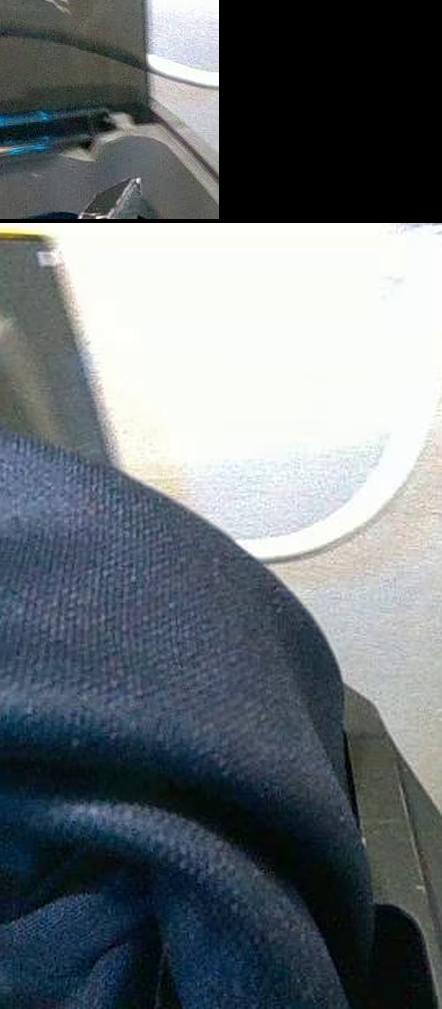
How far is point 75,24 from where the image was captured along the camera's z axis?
41.0 cm

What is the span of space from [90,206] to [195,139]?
319 millimetres

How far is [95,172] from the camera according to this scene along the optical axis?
0.425 metres

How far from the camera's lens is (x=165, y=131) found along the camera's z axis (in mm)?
421

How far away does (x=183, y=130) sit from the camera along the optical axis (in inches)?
16.41

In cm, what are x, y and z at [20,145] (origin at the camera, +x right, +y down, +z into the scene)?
(-7.6, 3.2, 42.4)

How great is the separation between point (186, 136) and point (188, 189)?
58mm

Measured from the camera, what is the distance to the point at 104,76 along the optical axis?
437mm

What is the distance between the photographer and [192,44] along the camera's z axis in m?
0.638

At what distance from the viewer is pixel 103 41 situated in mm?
422

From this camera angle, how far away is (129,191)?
104 mm

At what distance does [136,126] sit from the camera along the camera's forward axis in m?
0.430

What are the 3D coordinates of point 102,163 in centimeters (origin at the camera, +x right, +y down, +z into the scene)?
(-0.6, 4.9, 42.3)

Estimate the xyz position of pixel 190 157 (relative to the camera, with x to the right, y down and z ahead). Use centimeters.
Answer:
(6.8, 4.1, 38.5)
